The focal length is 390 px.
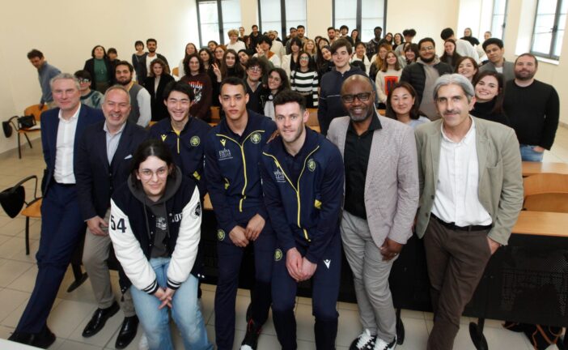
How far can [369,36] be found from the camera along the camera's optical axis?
44.9 ft

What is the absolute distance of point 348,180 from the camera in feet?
7.13

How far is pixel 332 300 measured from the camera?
7.07 ft

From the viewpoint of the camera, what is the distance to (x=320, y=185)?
210 centimetres

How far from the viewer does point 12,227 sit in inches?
169

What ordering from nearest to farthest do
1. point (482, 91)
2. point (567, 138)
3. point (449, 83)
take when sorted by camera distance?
point (449, 83) → point (482, 91) → point (567, 138)

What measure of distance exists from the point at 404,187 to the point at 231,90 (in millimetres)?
1160

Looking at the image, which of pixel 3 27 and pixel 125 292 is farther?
pixel 3 27

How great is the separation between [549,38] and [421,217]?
28.0 feet

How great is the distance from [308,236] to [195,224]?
660mm

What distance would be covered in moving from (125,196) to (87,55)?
8.39 meters

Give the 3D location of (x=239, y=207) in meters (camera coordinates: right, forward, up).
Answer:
(-0.28, 2.41, -0.20)

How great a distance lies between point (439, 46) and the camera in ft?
43.8

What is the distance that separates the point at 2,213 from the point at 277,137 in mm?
4182

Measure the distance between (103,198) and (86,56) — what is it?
7.79 m

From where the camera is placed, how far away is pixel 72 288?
3.22 meters

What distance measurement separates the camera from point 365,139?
2.09 metres

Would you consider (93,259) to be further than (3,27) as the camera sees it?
No

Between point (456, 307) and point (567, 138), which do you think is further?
point (567, 138)

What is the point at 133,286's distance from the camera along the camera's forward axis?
2.25 metres

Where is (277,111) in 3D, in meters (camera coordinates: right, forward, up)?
(-0.04, 2.08, 0.34)

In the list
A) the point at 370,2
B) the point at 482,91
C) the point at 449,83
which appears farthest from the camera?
the point at 370,2

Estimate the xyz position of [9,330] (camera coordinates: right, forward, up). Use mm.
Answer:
(-1967, 2766, -1115)
